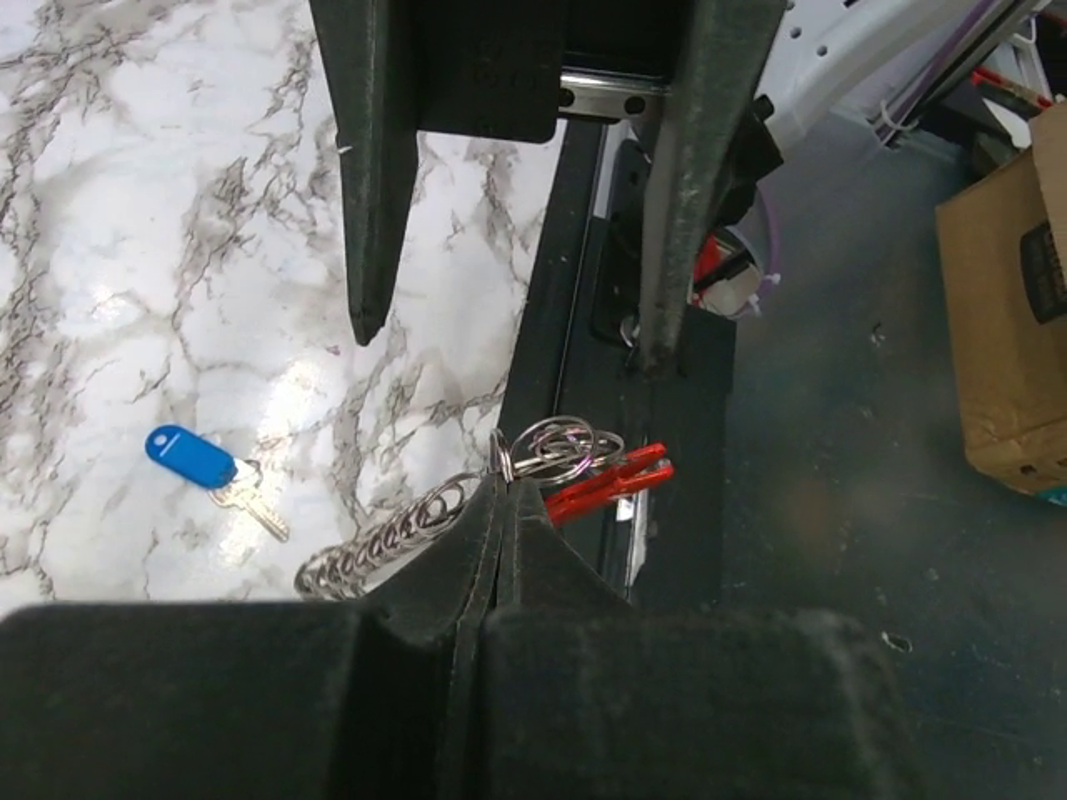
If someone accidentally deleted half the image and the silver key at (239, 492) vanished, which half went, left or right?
left

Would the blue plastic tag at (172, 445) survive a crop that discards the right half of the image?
yes

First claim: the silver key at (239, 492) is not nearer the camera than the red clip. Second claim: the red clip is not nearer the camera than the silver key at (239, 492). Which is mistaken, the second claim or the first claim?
the second claim

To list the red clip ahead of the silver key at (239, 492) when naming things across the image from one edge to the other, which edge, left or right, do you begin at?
right

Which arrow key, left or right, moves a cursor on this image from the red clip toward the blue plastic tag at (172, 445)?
left

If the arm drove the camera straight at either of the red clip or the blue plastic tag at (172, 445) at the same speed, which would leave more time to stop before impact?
the blue plastic tag

